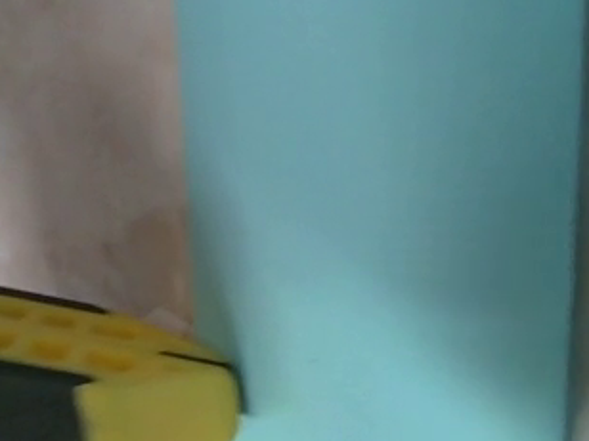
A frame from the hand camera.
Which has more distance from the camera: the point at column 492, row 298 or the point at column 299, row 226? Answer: point at column 299, row 226
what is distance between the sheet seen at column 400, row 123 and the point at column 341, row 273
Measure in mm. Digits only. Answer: 31
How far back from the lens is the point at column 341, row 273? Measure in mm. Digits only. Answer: 137
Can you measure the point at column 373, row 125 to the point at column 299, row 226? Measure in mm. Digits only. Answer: 28
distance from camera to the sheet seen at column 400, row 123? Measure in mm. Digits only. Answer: 120
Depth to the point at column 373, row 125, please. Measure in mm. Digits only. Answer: 124
